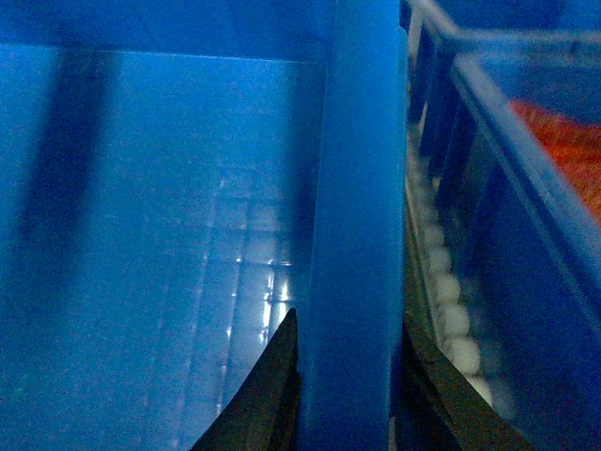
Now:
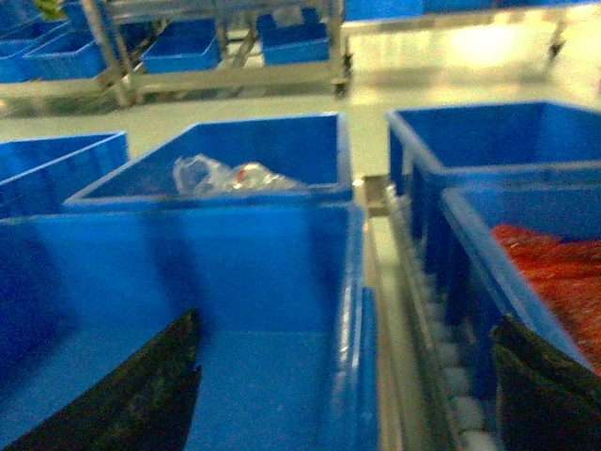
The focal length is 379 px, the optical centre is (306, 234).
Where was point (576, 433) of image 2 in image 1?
on the gripper
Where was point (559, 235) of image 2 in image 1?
[572, 117]
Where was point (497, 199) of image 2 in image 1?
[517, 70]
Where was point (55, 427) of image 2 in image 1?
on the gripper
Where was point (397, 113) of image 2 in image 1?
out of view
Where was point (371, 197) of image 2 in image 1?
hidden
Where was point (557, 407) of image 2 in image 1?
on the gripper
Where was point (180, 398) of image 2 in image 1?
on the gripper
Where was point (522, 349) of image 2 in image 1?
on the gripper
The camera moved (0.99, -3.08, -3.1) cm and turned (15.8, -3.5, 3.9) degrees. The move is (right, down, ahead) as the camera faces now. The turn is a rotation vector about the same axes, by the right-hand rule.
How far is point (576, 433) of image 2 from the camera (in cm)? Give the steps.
Match in image 1: it moves with the camera, so can't triangulate
Depth ≈ 7.2 cm
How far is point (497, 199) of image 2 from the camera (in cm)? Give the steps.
Match in image 1: (517, 70)
Lens distortion: small
Corrected for the turn = (517, 70) rotated by (-15.8, 3.5, -3.9) degrees = (522, 166)
Disparity in y = 166 - 199 = -33 px
Pixels from centre = 166 - 234 = -68 px
Depth = (focal length · move down - pixels from centre · move ahead) / disparity = (379 · (-3.08) - (-68) · (-3.1)) / (-33) = (-1167.32 - 210.8) / (-33) = -1378.12 / (-33) = 41.8 cm
